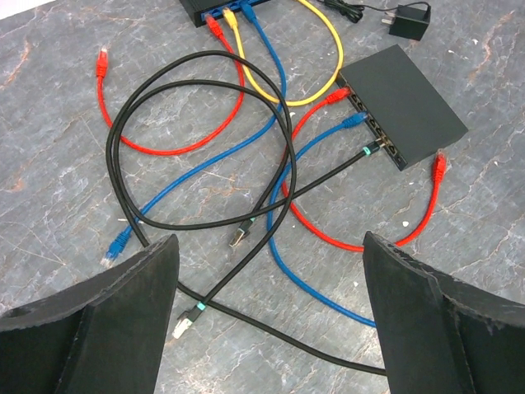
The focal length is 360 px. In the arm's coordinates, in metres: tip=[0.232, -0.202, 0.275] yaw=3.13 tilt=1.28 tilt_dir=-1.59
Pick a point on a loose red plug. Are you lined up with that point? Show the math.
Loose red plug: pixel (439, 165)
Where the gripper would land, going straight down: (266, 308)
Offset right in the picture ≈ 0.216 m
Offset up in the picture ≈ 0.172 m
Picture right, in the arm's axes = (cos(yaw), sin(yaw)) = (cos(3.13), sin(3.13)) = (-1.000, 0.012)
Picture up, in the arm's axes = (-sin(yaw), cos(yaw)) = (-0.012, -1.000)
Move = offset right × picture right + offset up × picture up = 0.216 × (-1.000, 0.012) + 0.172 × (-0.012, -1.000) = (-0.218, -0.169) m
Target = tip + move = (0.232, -0.202) + (-0.218, -0.169) = (0.014, -0.371) m
Distance to move = √((-0.218)² + (-0.169)²) = 0.276 m
Lined up (within 0.02 m)? 0.276 ≥ 0.02, so no
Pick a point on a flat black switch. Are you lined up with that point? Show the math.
Flat black switch: pixel (403, 108)
Where the gripper would land, going straight down: (266, 308)
Offset right in the picture ≈ 0.175 m
Offset up in the picture ≈ 0.245 m
Picture right, in the arm's axes = (cos(yaw), sin(yaw)) = (cos(3.13), sin(3.13)) = (-1.000, 0.012)
Picture up, in the arm's axes = (-sin(yaw), cos(yaw)) = (-0.012, -1.000)
Move = offset right × picture right + offset up × picture up = 0.175 × (-1.000, 0.012) + 0.245 × (-0.012, -1.000) = (-0.178, -0.243) m
Target = tip + move = (0.232, -0.202) + (-0.178, -0.243) = (0.054, -0.445) m
Distance to move = √((-0.178)² + (-0.243)²) = 0.301 m
Lined up (within 0.02 m)? 0.301 ≥ 0.02, so no
